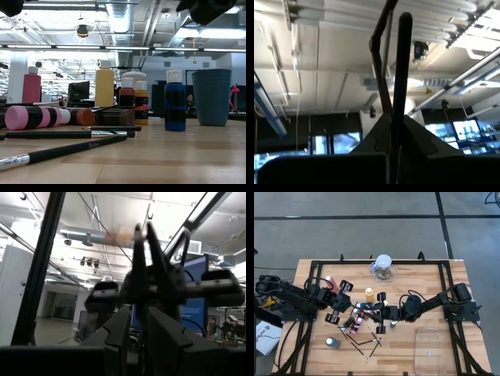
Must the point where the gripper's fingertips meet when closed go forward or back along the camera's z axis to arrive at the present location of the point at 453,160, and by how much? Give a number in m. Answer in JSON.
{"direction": "back", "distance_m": 0.069}

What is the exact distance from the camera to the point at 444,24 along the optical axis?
6.601 ft

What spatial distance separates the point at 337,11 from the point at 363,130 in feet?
11.332

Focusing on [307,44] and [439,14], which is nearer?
[439,14]

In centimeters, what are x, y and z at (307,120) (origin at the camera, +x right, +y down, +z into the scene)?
(-184.8, 77.9, 449.6)

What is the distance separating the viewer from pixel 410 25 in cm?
7.3

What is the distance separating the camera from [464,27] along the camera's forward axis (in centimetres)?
210.7

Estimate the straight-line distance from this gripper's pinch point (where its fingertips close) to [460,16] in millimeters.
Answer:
2275

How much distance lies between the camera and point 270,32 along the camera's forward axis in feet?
7.359

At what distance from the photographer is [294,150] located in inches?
160.19

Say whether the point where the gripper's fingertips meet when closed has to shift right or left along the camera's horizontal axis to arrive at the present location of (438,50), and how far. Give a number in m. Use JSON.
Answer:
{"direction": "right", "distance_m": 1.085}

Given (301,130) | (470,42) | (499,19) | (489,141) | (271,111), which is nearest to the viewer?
(499,19)

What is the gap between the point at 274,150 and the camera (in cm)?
394.6

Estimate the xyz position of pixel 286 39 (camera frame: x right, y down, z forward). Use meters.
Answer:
(-1.284, -0.746, 2.389)

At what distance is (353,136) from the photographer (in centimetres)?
463.7

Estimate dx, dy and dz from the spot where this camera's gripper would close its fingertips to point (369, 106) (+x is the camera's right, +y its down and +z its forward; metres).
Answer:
(-0.215, 0.383, 4.484)

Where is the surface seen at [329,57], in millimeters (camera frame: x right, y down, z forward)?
(-810, -585, 2842)

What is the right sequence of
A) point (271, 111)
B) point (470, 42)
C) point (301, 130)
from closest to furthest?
point (470, 42) < point (271, 111) < point (301, 130)

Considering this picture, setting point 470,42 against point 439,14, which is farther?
point 470,42

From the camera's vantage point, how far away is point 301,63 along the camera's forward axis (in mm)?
2860

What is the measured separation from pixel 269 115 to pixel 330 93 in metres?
1.306

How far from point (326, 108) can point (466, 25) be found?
367.1 cm

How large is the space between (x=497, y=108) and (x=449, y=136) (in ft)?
5.733

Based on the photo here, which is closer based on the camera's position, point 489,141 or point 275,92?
point 275,92

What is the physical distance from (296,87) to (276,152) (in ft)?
5.825

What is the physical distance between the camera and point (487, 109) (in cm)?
510.1

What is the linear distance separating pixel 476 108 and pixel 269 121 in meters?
5.830
